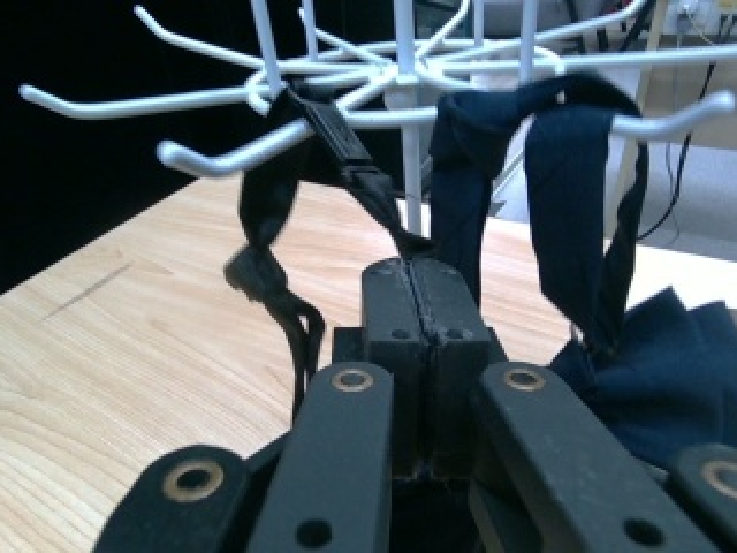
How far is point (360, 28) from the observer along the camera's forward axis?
48.30 inches

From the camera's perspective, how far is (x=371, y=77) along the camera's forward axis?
0.513ft

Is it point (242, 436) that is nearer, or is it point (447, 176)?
point (447, 176)

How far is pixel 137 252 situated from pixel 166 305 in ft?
0.335

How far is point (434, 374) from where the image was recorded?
80 mm

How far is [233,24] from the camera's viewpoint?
49.93 inches

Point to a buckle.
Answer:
[346,148]

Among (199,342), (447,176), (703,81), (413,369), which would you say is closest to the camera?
(413,369)

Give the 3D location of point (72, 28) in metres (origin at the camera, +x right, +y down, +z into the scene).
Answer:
(-0.568, -0.476, 0.952)

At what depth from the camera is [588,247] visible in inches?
4.45

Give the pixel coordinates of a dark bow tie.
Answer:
(675, 381)

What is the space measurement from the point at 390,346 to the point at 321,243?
38.5cm

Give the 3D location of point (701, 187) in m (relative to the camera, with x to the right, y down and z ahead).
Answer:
(1.154, -0.308, 1.726)

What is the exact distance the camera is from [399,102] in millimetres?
157

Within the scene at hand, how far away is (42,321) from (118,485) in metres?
0.195

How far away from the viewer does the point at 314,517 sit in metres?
0.048

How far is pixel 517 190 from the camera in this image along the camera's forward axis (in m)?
1.830

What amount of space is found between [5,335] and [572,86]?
1.475ft
